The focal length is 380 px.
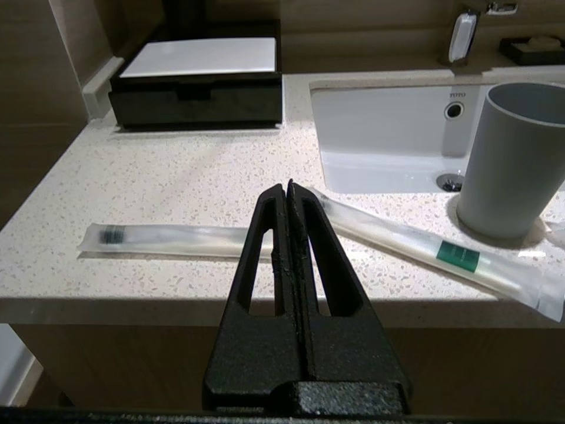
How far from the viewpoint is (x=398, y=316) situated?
29.8cm

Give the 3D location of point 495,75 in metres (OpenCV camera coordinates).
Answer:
(0.331, -0.213, 0.624)

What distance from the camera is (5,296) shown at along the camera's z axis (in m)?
0.289

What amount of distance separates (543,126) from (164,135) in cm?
39.5

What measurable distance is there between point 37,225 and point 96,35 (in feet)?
1.099

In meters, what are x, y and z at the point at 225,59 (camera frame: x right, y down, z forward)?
(-0.076, -0.200, 0.502)

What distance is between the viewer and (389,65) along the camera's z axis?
0.657 m

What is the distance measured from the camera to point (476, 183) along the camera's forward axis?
0.321 metres

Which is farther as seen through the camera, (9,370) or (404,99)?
(404,99)

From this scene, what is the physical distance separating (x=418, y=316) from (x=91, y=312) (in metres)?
0.260

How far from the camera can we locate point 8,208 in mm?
628

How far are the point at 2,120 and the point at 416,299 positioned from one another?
0.586m

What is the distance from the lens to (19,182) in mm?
590

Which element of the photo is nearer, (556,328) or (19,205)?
(556,328)

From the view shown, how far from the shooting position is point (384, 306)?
29.2 cm

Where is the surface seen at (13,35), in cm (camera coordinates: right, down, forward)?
(-33.1, -21.7, 44.7)

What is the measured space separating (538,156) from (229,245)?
0.235m

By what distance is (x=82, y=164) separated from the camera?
1.430 ft

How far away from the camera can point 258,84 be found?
1.522 feet

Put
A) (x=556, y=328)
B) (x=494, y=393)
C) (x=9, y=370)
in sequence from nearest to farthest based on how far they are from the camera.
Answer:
(x=556, y=328) < (x=494, y=393) < (x=9, y=370)

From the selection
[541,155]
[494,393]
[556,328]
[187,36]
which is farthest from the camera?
[187,36]

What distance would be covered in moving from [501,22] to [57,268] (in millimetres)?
773

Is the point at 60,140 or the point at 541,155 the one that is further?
the point at 60,140
